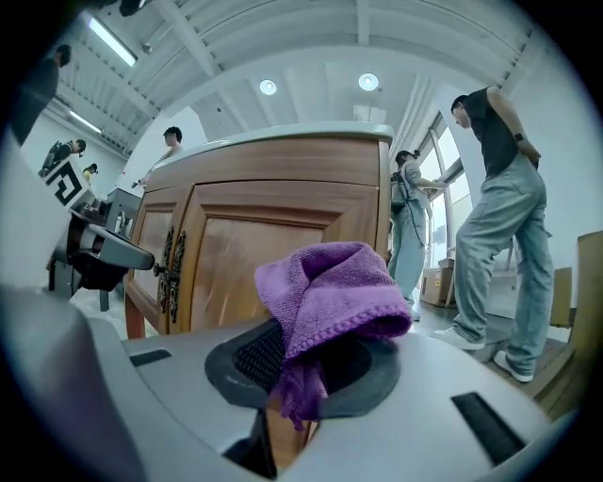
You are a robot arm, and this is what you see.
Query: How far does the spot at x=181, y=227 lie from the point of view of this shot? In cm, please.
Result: Approximately 18.7 centimeters
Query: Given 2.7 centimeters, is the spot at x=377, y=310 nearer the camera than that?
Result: Nope
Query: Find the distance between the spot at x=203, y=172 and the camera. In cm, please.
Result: Approximately 19.7 centimeters
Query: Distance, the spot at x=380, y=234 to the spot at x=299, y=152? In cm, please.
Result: Approximately 13.8 centimeters
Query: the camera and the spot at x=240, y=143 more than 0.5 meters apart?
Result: Nope
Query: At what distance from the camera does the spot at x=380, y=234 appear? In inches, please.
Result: Approximately 4.9 inches
